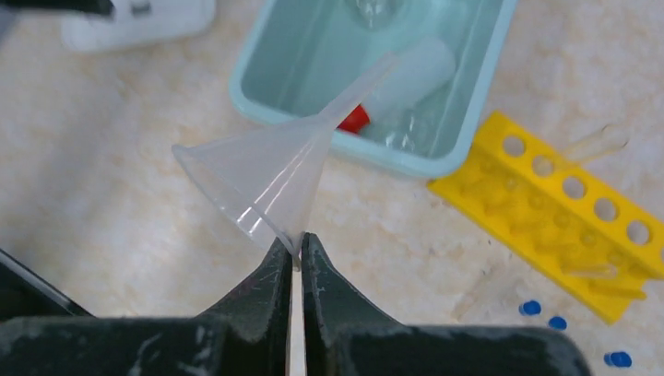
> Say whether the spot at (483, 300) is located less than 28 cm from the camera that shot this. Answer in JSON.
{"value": false}
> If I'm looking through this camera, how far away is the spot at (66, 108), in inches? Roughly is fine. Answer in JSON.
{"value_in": 20}
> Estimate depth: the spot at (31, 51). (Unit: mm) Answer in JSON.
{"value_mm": 531}
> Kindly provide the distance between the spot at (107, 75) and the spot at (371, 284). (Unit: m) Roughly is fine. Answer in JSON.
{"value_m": 0.44}
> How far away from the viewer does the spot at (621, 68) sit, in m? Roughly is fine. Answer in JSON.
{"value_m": 0.49}
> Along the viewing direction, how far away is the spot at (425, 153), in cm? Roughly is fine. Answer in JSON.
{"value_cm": 47}
